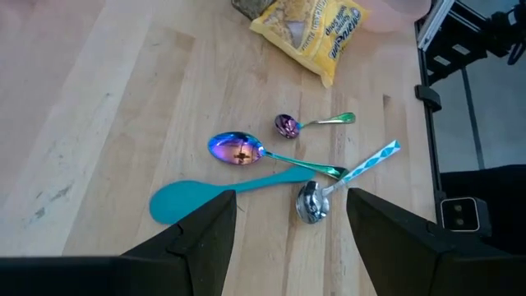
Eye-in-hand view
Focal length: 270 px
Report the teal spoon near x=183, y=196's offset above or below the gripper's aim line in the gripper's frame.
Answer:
6.2 cm down
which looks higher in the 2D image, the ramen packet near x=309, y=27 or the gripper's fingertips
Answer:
The ramen packet near x=309, y=27
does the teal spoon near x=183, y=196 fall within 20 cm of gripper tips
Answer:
Yes
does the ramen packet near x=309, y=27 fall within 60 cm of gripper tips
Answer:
Yes
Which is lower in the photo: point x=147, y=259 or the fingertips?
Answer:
Point x=147, y=259
